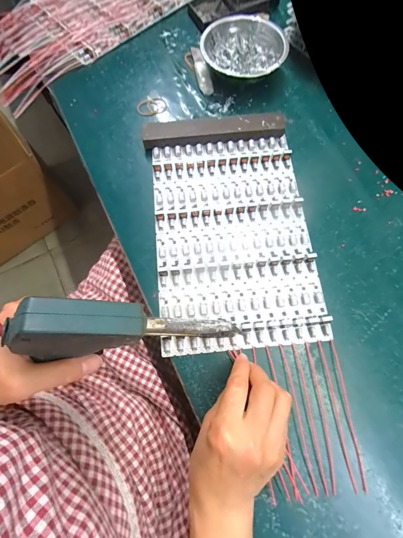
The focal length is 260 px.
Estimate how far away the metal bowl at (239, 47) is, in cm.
40.2
